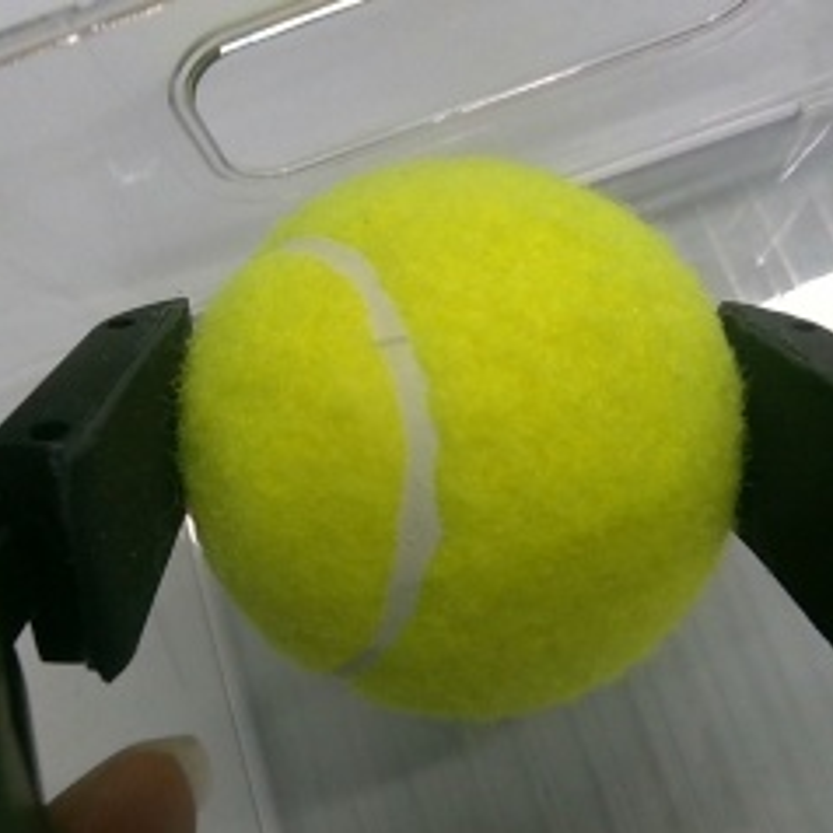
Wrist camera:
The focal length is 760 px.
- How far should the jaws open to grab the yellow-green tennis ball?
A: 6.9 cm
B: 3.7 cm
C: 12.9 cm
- A
